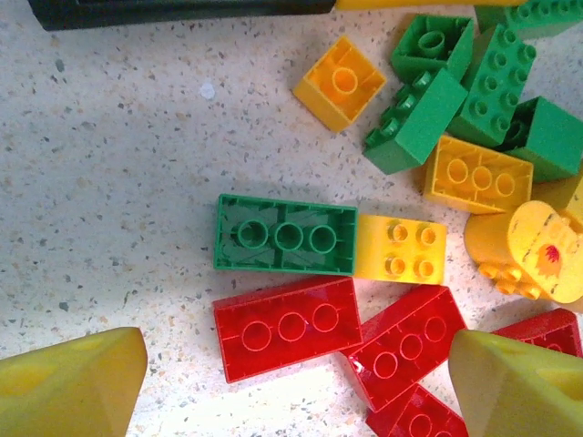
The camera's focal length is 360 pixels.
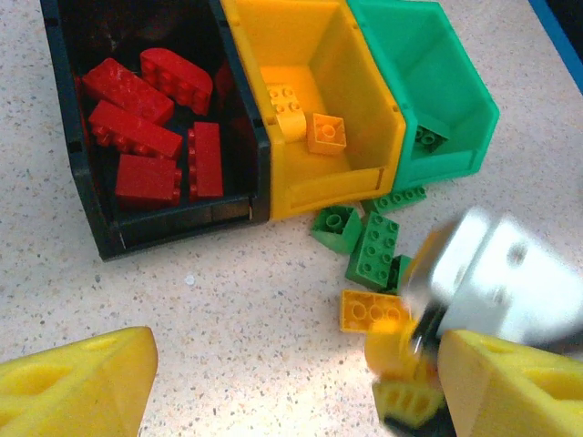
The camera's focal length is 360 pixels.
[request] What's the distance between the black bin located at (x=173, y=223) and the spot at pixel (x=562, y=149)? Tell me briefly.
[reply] Straight line: 53.4 cm.
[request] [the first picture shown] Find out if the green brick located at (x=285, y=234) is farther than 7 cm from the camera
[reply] Yes.
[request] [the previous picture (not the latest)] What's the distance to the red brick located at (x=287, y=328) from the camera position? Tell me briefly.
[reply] The camera is 15.8 cm from the red brick located at (x=287, y=328).
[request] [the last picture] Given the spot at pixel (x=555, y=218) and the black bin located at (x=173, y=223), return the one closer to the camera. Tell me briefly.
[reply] It's the black bin located at (x=173, y=223).
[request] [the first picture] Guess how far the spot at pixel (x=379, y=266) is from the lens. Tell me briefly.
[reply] Maybe 17.3 cm.
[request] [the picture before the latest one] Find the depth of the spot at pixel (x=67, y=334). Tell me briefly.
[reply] Roughly 15.1 cm from the viewpoint.
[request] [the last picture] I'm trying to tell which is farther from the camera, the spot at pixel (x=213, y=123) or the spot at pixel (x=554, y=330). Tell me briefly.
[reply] The spot at pixel (x=213, y=123) is further.
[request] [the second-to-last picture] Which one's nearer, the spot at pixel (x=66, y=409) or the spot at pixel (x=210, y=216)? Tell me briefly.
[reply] The spot at pixel (x=66, y=409) is in front.
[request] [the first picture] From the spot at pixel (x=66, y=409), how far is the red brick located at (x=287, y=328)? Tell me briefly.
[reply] Roughly 10.3 cm in a straight line.
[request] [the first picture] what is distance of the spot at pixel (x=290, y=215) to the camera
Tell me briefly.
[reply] Estimated at 17.5 cm.
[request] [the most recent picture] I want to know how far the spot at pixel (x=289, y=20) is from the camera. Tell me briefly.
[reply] 31.4 cm.
